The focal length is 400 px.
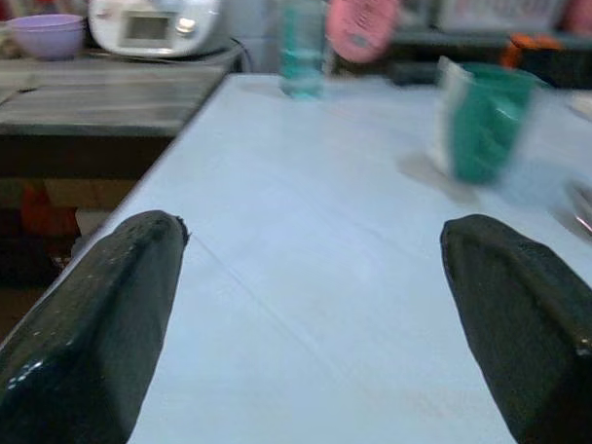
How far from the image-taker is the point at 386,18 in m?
0.699

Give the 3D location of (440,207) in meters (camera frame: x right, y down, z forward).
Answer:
(0.121, -0.012, 0.332)

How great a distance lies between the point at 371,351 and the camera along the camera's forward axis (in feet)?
0.666

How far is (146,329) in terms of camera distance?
0.252ft

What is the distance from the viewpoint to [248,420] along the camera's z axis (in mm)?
169

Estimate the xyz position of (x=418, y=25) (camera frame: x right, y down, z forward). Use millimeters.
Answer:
(238, -383, 762)

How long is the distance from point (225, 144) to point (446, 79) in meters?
0.237

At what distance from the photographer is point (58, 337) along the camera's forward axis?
5.6 centimetres

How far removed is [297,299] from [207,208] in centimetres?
12.7

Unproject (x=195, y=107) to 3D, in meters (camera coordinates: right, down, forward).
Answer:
(-0.144, -0.163, 0.558)

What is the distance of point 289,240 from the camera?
0.933 ft

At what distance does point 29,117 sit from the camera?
20.26 inches

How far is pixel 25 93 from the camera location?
0.617 meters

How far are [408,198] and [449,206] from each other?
0.113 feet

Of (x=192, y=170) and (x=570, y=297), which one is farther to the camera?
(x=192, y=170)

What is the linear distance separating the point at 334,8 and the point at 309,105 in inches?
8.24

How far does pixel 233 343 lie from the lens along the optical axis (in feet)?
0.670

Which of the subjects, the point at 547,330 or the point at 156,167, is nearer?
the point at 547,330

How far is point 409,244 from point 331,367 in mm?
124

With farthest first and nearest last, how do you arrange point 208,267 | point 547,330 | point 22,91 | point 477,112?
point 22,91, point 477,112, point 208,267, point 547,330

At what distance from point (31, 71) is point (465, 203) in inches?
32.94

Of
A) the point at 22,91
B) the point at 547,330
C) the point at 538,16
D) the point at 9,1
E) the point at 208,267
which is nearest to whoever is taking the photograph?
the point at 547,330

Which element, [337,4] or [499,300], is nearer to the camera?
[499,300]
